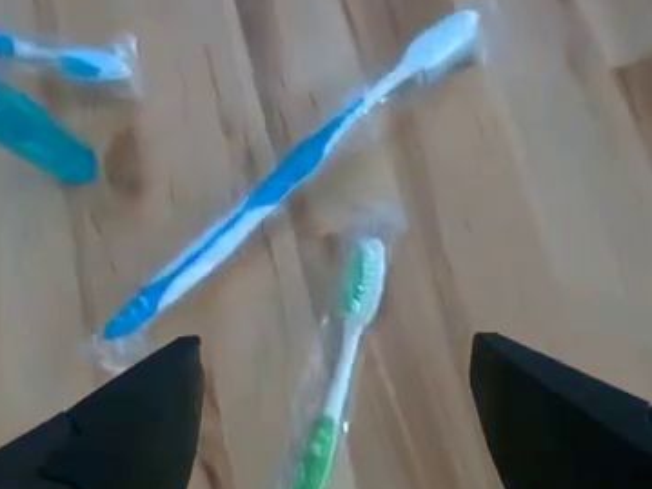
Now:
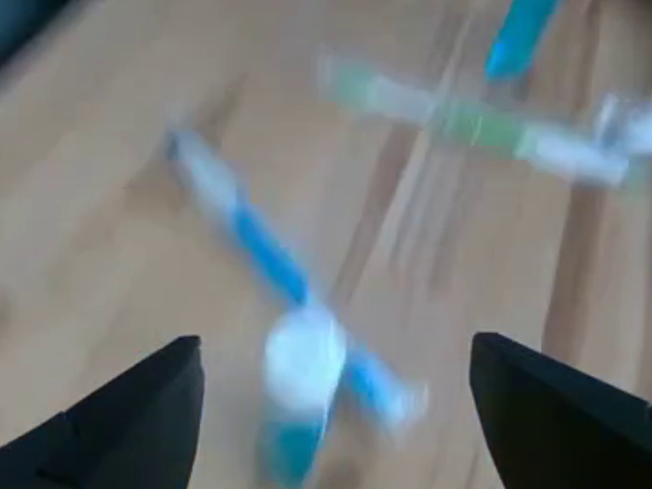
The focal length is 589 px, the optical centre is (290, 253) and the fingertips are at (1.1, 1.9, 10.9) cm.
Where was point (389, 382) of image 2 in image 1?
[95, 52]
